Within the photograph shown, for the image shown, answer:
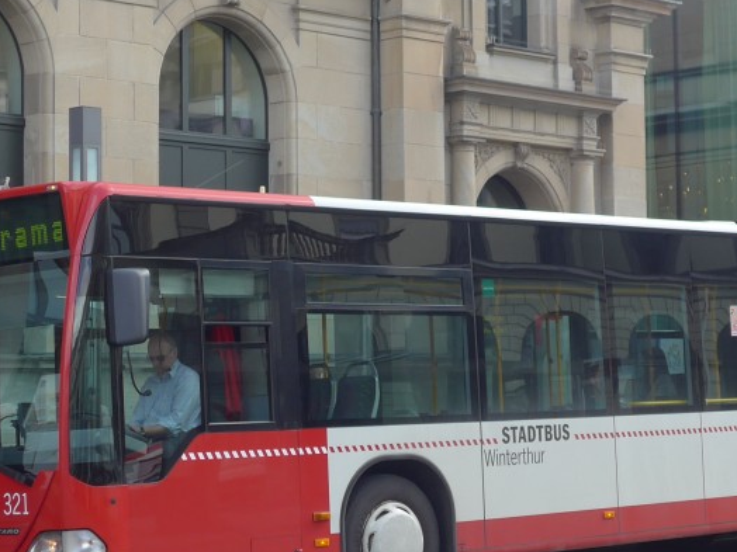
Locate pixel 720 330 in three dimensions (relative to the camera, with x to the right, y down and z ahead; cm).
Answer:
(297, 46, 1599)

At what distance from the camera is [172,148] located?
79.6ft

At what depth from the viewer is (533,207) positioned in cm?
2870

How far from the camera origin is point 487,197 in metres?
28.4

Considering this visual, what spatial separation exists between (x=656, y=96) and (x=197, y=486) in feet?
85.5

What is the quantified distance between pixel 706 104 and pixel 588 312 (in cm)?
2169

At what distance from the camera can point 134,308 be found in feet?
36.5

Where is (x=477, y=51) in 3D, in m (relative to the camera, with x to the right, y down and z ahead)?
(1.56, -3.23, 27.40)

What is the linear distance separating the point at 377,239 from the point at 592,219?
2246 millimetres

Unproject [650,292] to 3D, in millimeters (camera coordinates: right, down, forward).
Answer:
(2262, 137, 15264)

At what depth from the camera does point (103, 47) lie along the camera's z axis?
906 inches

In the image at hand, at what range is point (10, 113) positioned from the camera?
22.6m

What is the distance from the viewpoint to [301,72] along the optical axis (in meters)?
25.1

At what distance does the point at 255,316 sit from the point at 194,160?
40.0 ft

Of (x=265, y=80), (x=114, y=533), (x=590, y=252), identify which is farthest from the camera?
(x=265, y=80)

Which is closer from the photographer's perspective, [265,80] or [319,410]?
[319,410]

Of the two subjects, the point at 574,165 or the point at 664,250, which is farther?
the point at 574,165

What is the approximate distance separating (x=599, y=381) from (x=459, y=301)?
1.63 metres

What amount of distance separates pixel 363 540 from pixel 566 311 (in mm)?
2670

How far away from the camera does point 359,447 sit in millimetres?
12999

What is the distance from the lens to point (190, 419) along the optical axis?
12068 millimetres

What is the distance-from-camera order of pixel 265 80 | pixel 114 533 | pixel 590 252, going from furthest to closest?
pixel 265 80, pixel 590 252, pixel 114 533

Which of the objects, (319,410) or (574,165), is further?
(574,165)
